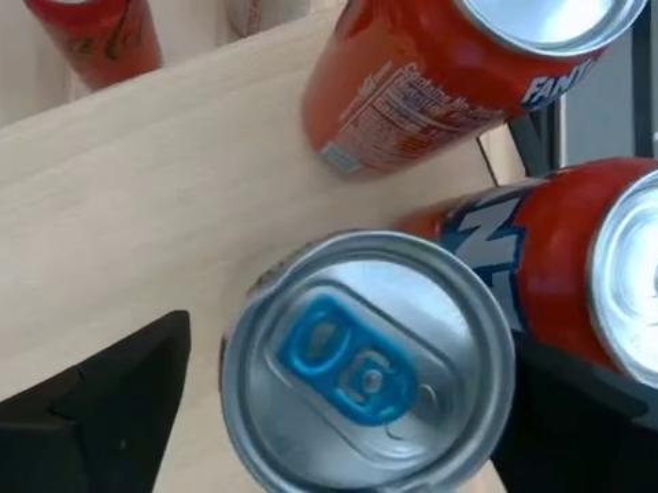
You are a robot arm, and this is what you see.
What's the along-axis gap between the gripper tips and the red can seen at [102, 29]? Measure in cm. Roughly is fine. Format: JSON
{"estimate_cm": 18}

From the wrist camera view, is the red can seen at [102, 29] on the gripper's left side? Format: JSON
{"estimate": true}

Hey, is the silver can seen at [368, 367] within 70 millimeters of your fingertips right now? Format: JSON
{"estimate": true}

